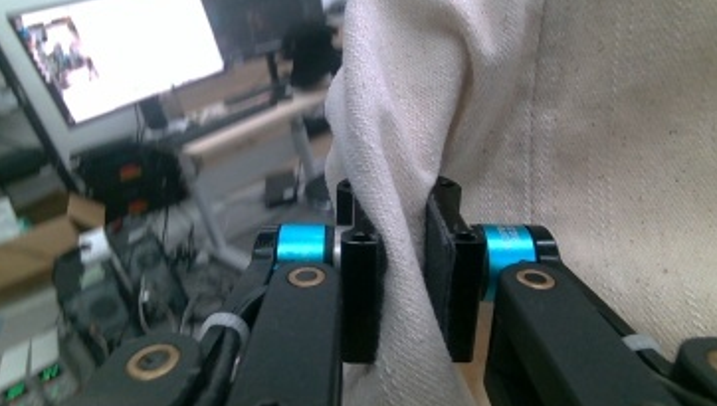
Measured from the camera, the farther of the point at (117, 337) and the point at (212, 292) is the point at (212, 292).
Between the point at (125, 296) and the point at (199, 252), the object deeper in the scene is the point at (199, 252).
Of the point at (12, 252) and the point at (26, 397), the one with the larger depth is the point at (12, 252).
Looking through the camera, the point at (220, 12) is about 1.79 meters away.
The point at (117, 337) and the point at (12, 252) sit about 1.09 meters from each other.
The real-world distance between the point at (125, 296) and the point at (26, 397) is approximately 0.41 meters.
